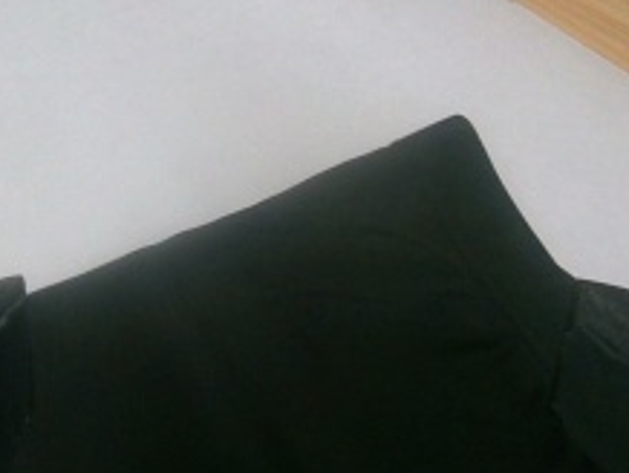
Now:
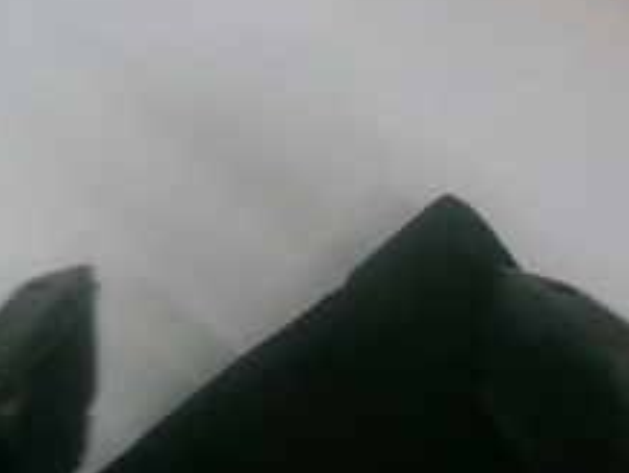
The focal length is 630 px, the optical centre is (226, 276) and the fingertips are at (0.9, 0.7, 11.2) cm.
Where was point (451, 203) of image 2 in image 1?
[462, 127]
